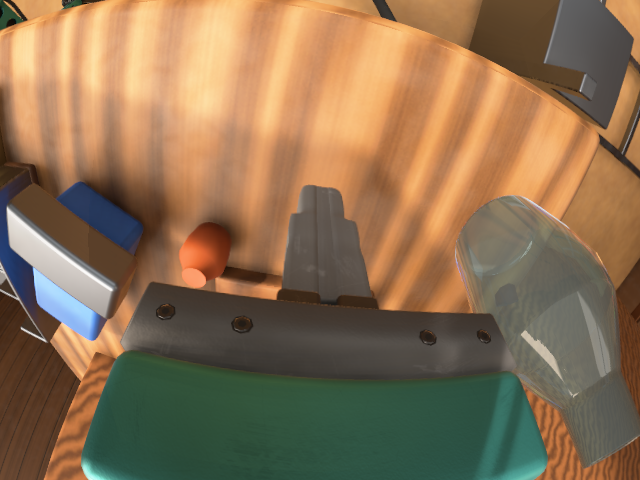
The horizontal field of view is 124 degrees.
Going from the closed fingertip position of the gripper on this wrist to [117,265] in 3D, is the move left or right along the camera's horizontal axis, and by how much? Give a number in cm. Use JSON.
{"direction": "left", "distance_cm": 13.1}

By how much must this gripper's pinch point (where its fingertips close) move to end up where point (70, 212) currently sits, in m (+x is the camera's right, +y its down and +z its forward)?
(-0.173, -0.004, 0.001)

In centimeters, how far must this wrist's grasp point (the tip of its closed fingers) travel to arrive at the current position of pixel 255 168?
6.9

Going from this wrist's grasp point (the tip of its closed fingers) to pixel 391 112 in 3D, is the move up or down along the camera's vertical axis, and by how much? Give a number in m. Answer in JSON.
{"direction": "up", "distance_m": 0.065}

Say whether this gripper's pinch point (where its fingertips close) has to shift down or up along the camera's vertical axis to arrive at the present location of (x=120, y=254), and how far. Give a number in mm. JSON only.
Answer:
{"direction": "down", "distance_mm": 25}

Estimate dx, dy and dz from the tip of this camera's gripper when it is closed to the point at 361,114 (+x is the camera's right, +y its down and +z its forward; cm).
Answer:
(2.8, -6.3, 2.0)

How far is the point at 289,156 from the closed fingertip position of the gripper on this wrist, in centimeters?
5.8

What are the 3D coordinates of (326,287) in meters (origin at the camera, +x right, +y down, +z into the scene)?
(0.002, 0.014, 0.088)

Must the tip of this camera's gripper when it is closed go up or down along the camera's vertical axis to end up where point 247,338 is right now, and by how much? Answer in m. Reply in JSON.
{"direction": "down", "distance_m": 0.036}

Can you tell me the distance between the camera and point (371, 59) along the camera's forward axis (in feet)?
0.500

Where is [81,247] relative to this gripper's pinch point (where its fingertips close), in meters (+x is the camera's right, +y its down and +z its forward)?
(-0.153, 0.021, -0.005)

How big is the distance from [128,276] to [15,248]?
0.105 m

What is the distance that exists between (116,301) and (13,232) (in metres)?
0.098

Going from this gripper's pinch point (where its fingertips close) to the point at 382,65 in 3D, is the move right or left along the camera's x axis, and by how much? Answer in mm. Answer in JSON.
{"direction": "right", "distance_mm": 39}

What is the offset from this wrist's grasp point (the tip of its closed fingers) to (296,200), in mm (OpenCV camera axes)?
(-15, -13, 57)

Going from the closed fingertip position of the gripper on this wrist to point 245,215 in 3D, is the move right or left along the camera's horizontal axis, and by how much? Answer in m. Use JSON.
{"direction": "left", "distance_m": 0.055}

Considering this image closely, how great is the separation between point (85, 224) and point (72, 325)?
0.129 metres

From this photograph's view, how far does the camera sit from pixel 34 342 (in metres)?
1.087

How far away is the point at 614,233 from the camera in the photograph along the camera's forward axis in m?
1.145

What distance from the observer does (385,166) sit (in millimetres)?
194
